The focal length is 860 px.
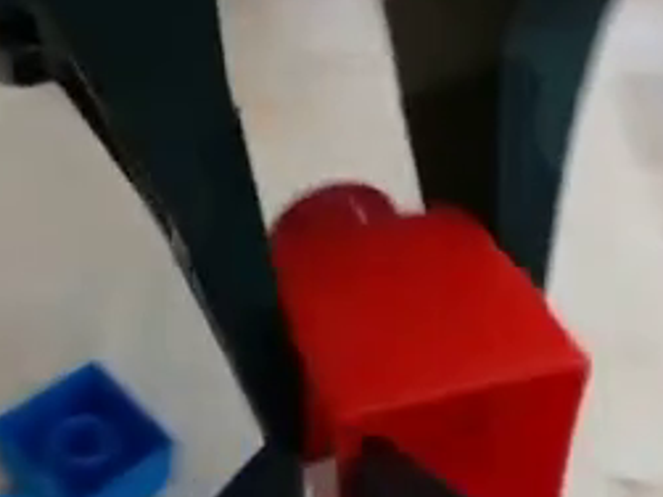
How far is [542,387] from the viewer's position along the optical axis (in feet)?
0.343

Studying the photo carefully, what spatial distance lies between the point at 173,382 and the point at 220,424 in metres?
0.018

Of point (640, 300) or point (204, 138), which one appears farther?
point (640, 300)

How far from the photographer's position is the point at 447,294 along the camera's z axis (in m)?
0.116

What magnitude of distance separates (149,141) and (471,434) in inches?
2.14

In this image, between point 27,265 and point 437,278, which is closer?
point 437,278

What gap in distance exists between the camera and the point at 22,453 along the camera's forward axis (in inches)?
7.17

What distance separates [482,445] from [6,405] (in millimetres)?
149

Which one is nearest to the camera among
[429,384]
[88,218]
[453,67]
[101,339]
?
[429,384]

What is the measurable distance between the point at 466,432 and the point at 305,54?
0.876ft

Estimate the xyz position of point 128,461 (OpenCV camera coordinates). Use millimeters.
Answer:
(-46, 48, 188)

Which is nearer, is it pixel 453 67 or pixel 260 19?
pixel 453 67

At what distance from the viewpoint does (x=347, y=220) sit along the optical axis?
13.0 centimetres

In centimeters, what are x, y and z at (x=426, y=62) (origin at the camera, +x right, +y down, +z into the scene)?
(1.5, -3.1, 14.8)

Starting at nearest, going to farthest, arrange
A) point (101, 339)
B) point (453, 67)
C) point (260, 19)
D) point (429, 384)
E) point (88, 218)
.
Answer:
point (429, 384) → point (453, 67) → point (101, 339) → point (88, 218) → point (260, 19)

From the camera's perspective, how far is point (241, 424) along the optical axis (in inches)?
8.76

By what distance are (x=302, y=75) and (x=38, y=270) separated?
14.0 cm

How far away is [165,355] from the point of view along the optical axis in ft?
0.767

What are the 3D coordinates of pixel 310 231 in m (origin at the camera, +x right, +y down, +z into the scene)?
(-0.004, -0.002, 0.129)

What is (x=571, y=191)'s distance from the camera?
12.44 inches

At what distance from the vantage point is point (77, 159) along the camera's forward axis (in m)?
0.285

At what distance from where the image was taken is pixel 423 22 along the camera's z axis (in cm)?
14.8

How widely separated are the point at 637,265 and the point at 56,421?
0.196 m
